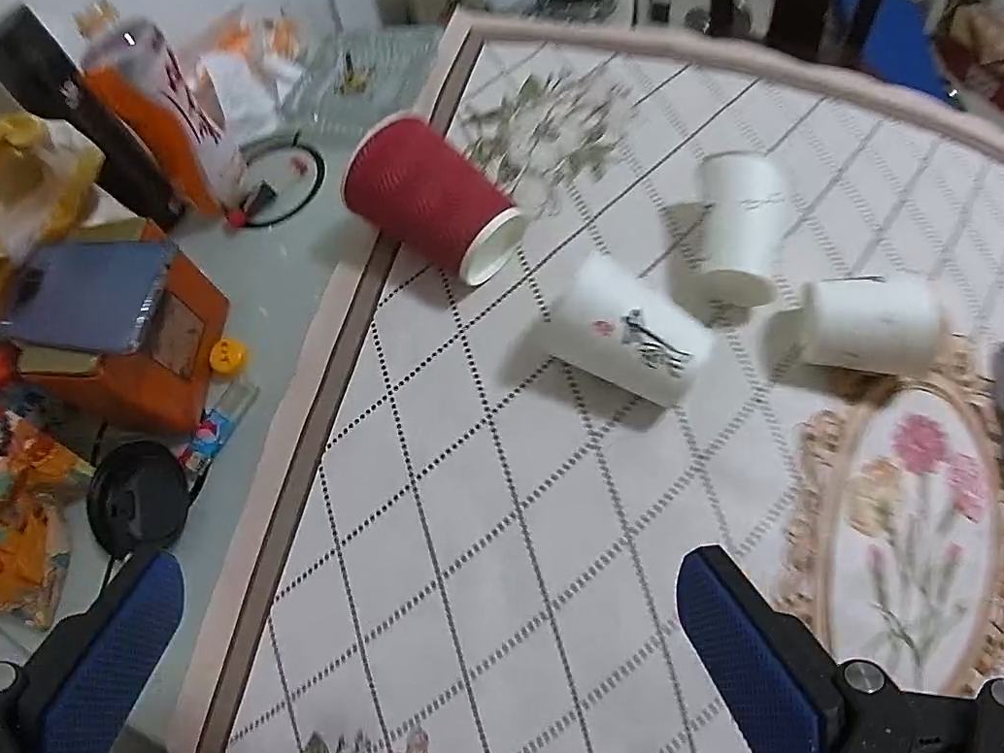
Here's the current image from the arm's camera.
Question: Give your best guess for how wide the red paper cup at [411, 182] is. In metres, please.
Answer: roughly 0.070 metres

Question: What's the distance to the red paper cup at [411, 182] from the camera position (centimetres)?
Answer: roughly 37.6 centimetres

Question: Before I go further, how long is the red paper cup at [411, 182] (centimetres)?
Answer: roughly 12.9 centimetres

